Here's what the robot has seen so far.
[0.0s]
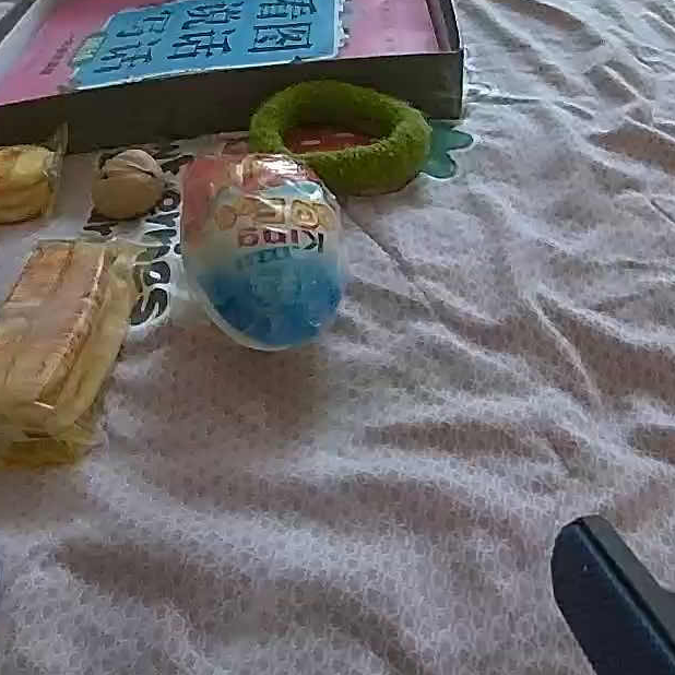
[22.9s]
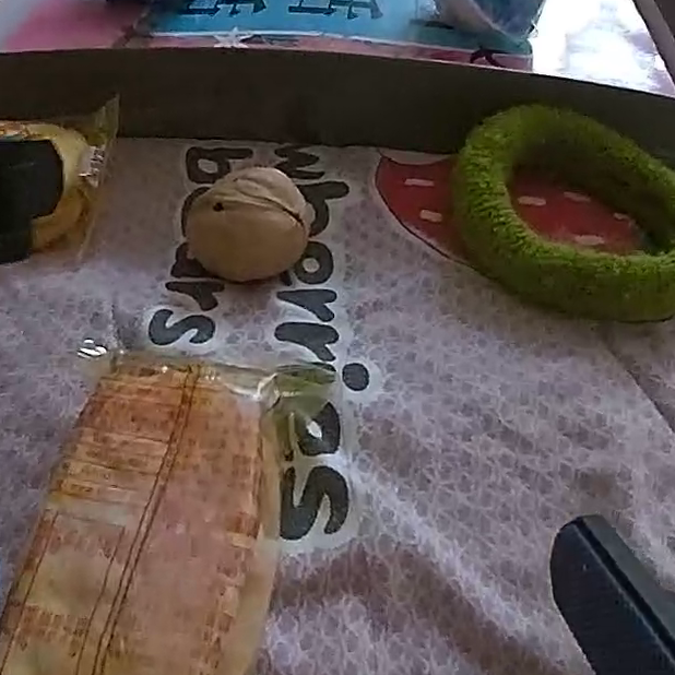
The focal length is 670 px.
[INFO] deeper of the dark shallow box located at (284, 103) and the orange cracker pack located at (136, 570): The dark shallow box
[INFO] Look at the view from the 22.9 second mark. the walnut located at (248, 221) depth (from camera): 174 mm
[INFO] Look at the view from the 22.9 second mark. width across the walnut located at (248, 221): 35 mm
